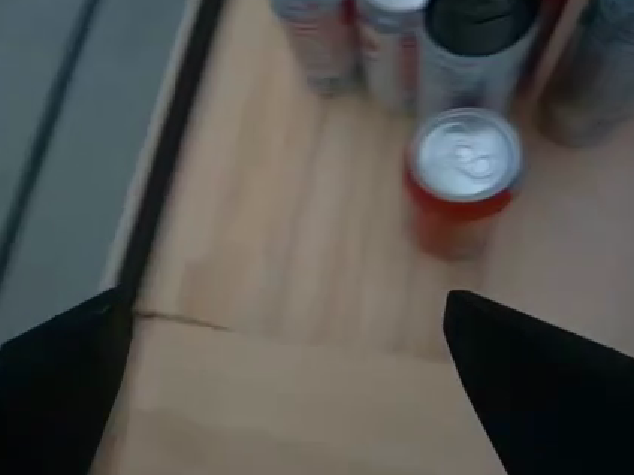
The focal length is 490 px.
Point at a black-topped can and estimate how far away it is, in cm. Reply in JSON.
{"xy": [480, 18], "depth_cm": 23.5}
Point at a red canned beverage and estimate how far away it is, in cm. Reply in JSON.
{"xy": [464, 157], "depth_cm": 25.3}
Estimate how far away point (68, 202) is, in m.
1.52
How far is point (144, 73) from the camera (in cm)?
156.4
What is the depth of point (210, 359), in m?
0.39
